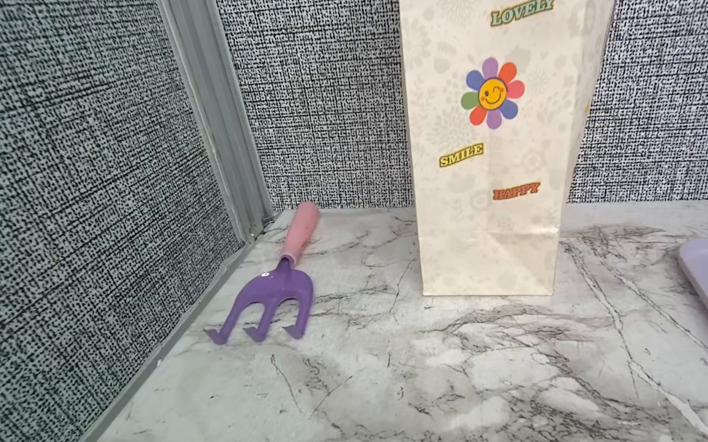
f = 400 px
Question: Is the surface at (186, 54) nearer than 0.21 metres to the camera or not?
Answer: no

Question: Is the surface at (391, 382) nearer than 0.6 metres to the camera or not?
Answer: yes

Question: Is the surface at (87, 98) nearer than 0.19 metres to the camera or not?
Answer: no

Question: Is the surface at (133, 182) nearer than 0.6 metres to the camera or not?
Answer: yes

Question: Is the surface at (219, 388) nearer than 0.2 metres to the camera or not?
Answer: no

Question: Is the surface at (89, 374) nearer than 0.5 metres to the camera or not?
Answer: yes

